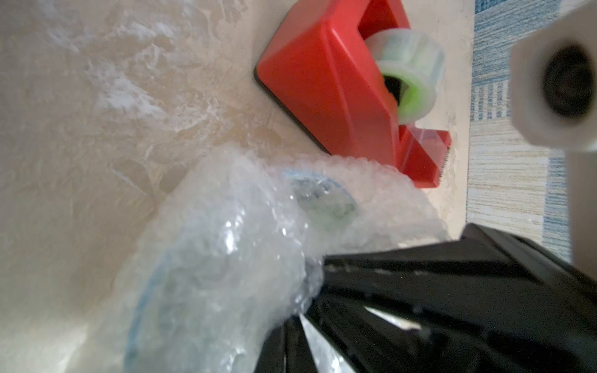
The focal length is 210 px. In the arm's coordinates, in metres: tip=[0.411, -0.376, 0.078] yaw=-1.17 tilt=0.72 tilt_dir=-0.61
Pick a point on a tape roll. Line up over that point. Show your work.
Tape roll: pixel (409, 57)
Spot straight below the gripper: (289, 299)
Offset right in the picture ≈ 0.060 m
Offset up in the picture ≈ 0.106 m
Picture right, in the arm's axes = (cos(yaw), sin(yaw)) = (cos(-1.17), sin(-1.17)) = (0.390, -0.921)
Picture up, in the arm's axes = (-sin(yaw), cos(yaw)) = (0.921, 0.390)
Move = offset right * picture right + offset up * picture up = 0.060 * (0.390, -0.921) + 0.106 * (0.921, 0.390) = (0.121, -0.014) m
New position = tip + move = (0.411, -0.376) + (0.121, -0.014) = (0.532, -0.390) m
Length of the move = sqrt(0.121^2 + (-0.014)^2) = 0.122 m
Lined up before the move (within 0.02 m)? 0.122 >= 0.02, so no
